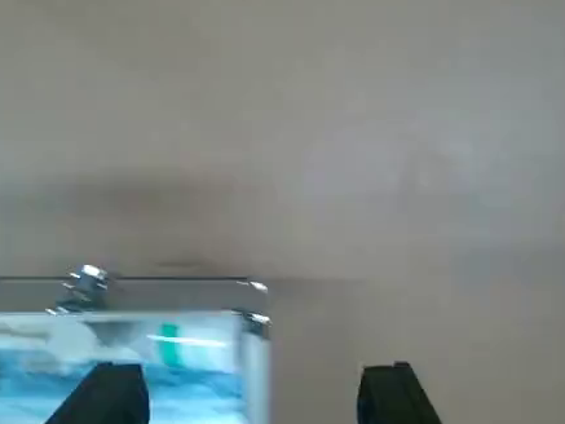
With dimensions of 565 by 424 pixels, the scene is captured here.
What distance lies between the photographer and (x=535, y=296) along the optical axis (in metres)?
0.47

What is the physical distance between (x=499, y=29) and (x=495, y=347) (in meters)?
0.29

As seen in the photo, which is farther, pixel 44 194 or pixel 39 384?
pixel 44 194

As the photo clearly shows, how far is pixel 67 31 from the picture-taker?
1.393 ft

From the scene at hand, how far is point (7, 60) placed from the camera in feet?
1.39

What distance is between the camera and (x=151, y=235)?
0.44 meters

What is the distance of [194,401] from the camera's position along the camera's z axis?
343mm

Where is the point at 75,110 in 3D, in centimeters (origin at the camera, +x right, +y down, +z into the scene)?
(-17.7, -8.7, 43.0)

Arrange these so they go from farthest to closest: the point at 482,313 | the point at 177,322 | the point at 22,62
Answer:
the point at 482,313 → the point at 22,62 → the point at 177,322

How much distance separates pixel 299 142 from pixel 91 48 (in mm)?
195

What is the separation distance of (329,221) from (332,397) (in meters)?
0.17

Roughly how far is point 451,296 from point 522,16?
261 millimetres

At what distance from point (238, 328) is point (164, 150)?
0.18 meters

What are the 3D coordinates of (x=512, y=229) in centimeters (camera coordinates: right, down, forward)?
(21.3, 1.6, 45.8)

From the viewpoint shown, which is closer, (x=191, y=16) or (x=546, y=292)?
(x=191, y=16)

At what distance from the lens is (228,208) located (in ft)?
1.46

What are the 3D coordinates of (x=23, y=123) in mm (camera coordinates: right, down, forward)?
(-221, -76, 429)

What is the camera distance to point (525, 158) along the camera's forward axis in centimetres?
45.4

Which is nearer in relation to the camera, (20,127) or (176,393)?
(176,393)

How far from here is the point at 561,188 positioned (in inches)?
18.02

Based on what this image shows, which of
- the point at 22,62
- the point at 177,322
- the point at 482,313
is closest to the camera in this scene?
the point at 177,322

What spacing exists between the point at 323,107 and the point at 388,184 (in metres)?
0.09

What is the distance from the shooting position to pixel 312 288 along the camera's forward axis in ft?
1.49
